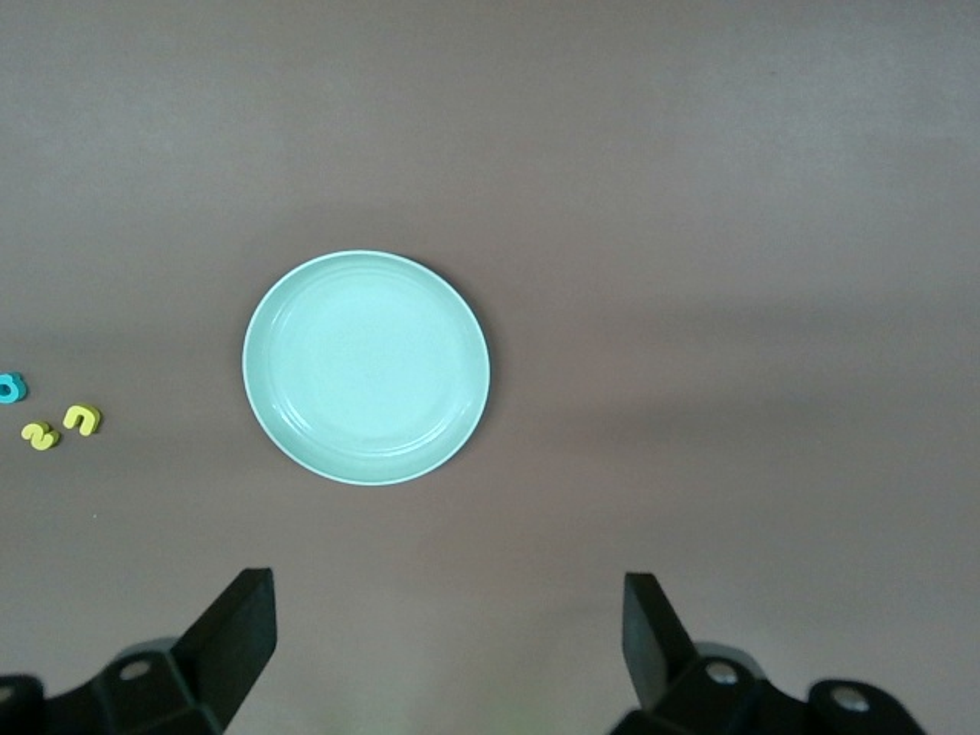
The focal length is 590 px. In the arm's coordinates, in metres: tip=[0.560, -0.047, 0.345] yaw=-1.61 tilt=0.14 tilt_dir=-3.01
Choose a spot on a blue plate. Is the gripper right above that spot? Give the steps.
Blue plate: at (365, 360)
Going straight down, the gripper lands at: (466, 341)
Offset right in the picture ≈ -0.085 m
Offset up in the picture ≈ -0.016 m
Picture right, in the arm's axes = (cos(yaw), sin(yaw)) = (cos(-1.61), sin(-1.61)) = (-0.039, -0.999)
Picture up, in the arm's axes = (-sin(yaw), cos(yaw)) = (0.999, -0.039)
Move = offset right * picture right + offset up * picture up = -0.085 * (-0.039, -0.999) + (-0.016) * (0.999, -0.039) = (-0.013, 0.086) m
New position = tip + move = (0.560, -0.047) + (-0.013, 0.086) = (0.547, 0.039) m
Distance to move = sqrt((-0.013)^2 + 0.086^2) = 0.087 m
Lined up (within 0.02 m)? 0.087 >= 0.02, so no
